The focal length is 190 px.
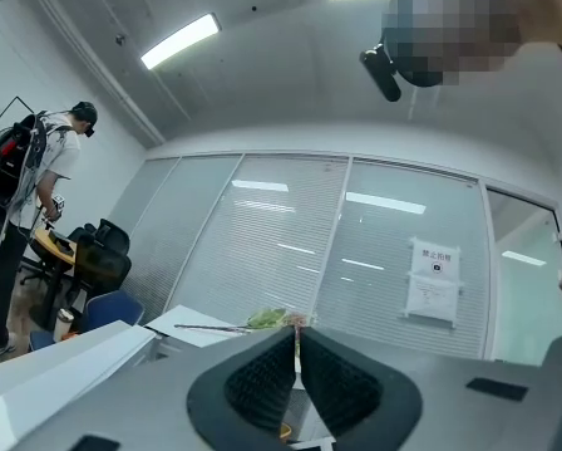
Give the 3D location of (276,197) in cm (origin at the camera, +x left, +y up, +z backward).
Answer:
(3.6, 22.1, -150.1)

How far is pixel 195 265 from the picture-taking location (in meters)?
1.469

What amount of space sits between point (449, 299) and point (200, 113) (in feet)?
12.961

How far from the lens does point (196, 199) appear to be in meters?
1.845

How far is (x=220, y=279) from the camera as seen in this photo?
1333mm

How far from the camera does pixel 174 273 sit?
151.1cm

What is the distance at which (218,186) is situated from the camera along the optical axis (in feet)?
5.936

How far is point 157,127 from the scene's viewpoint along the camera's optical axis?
284.1 centimetres

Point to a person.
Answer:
(31,222)

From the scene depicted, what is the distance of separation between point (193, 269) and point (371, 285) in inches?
51.88

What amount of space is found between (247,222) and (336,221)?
682mm

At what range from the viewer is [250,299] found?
1188mm

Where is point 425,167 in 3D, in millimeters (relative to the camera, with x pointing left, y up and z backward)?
(-1080, 446, -1167)

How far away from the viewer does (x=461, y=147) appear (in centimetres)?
115.4

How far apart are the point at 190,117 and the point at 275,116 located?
6.214 ft

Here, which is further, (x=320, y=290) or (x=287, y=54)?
(x=287, y=54)

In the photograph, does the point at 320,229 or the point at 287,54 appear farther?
the point at 287,54

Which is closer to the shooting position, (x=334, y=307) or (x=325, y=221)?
(x=334, y=307)
